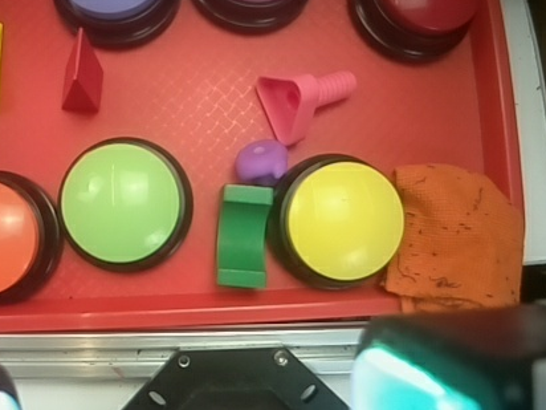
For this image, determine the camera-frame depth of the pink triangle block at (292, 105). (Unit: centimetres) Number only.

28.3

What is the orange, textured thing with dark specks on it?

A cloth

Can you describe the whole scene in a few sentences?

A red tray with a textured floor holds several round, colorful push buttons with black bases. Among them are a few small toy-like pieces, including a green arch-shaped block and a pink piece with a ridged shaft, along with an orange cloth. Parts of dark equipment and a metal rail show along the bottom edge.

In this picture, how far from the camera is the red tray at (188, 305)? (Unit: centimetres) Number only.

27.7

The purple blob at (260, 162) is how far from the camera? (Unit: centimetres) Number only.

27.4

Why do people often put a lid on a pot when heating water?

A lid traps heat, so the water boils faster.

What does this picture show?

It shows a red tray seen from above, holding colorful round buttons, small toy pieces and a cloth.

